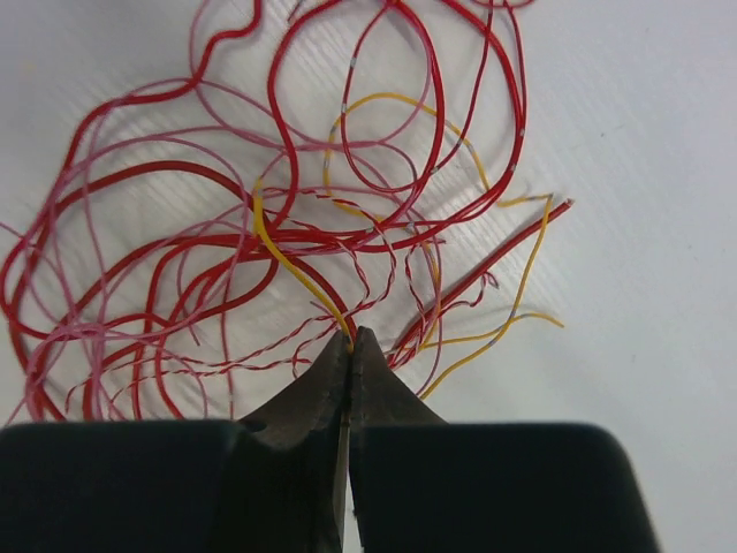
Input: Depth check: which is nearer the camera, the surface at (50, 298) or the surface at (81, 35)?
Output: surface at (81, 35)
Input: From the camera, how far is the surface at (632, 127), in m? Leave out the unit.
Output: 0.181
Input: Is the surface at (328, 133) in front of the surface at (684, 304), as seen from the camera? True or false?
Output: True.
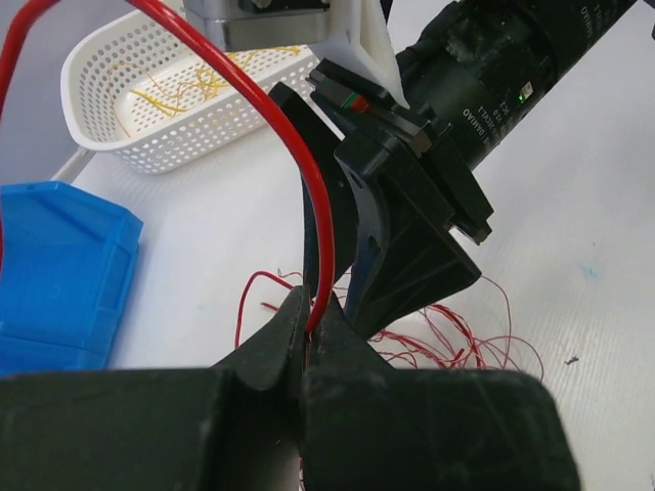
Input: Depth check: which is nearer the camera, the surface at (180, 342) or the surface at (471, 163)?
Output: surface at (471, 163)
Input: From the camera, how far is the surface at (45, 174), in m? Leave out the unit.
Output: 0.556
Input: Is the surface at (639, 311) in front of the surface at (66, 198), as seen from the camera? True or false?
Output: True.
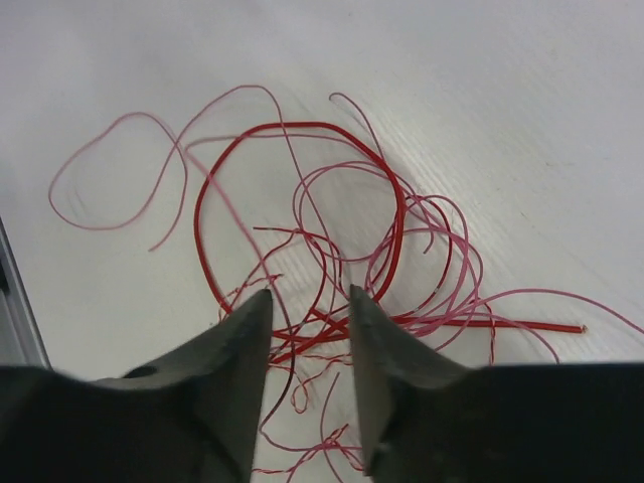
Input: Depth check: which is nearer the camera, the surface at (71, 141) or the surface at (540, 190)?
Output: surface at (540, 190)
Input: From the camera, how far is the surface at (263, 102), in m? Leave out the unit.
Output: 0.263
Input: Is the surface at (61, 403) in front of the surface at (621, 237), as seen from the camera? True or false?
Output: True.
